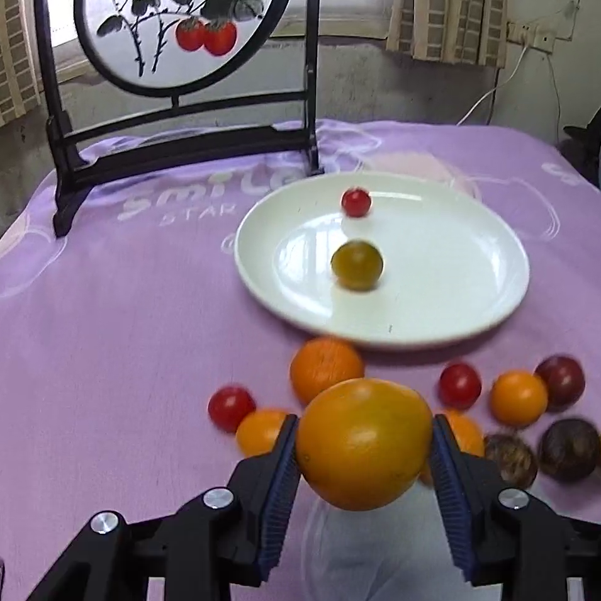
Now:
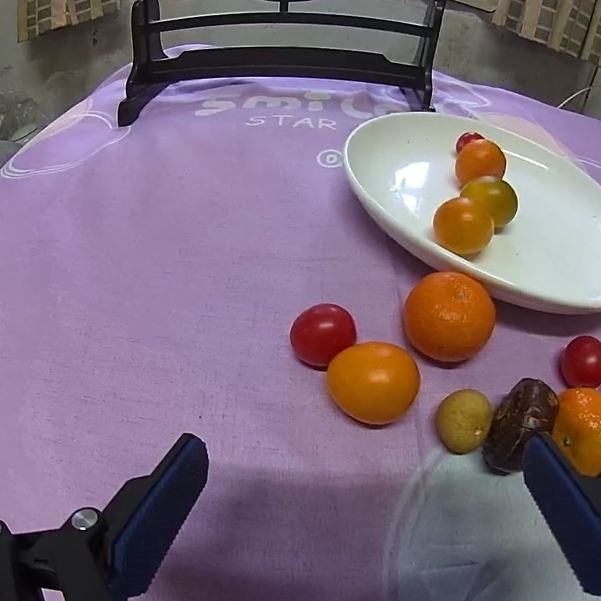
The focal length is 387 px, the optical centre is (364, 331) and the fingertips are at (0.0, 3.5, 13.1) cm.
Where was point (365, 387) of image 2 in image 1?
[263, 443]
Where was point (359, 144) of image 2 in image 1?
[248, 230]
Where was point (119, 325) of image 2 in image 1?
[86, 421]
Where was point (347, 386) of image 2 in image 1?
[251, 444]
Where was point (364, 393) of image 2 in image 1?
[264, 447]
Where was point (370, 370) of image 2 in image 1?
[266, 429]
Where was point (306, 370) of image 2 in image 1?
[224, 435]
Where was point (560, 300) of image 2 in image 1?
[432, 336]
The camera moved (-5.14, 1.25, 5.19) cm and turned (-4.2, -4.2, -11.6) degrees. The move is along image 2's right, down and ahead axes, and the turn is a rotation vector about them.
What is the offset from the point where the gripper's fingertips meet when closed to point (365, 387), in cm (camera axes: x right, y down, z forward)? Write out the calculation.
Match in image 1: (263, 443)
Lens distortion: too large to triangulate
Depth ≈ 15.4 cm
Right of the camera = (x - centre x) * depth / focal length = (365 - 364) * 15.4 / 387 = 0.0 cm
Down from the camera = (y - centre y) * depth / focal length = (387 - 331) * 15.4 / 387 = 2.2 cm
From the fingertips = (right, down, depth) - fingertips = (0.0, 2.2, 15.4) - (0.0, 3.5, 13.1) = (0.0, -1.3, 2.3) cm
Between the fingers? no
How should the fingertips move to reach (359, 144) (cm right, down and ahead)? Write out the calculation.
Match in image 1: (248, 230)
Lens distortion: too large to triangulate
Depth ≈ 27.4 cm
Right of the camera ≈ -0.3 cm
Down from the camera ≈ -14.4 cm
From the fingertips = (right, down, depth) - fingertips = (-0.3, -14.4, 27.4) - (0.0, 3.5, 13.1) = (-0.3, -17.9, 14.3) cm
Between the fingers? no
